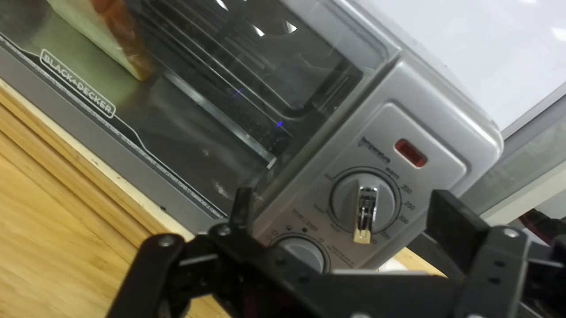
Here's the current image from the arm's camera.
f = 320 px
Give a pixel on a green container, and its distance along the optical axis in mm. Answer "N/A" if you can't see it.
N/A
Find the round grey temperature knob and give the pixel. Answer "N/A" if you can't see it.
345,198
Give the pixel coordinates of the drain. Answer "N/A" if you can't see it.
N/A
